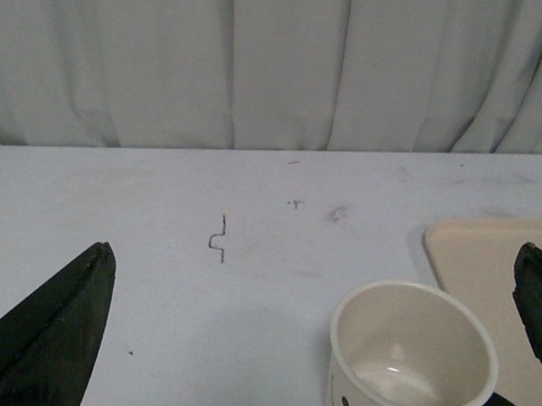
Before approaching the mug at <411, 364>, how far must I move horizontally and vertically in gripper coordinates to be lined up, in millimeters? Right: 105 mm, then down: 257 mm.
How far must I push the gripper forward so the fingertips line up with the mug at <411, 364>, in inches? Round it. About 6 in.
